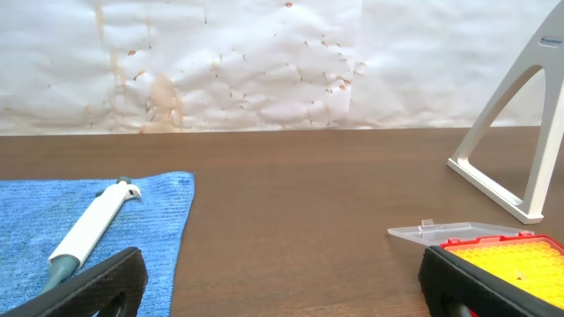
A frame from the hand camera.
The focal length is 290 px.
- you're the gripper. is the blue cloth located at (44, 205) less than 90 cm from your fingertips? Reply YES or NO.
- YES
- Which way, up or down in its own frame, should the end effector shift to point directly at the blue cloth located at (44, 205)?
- down
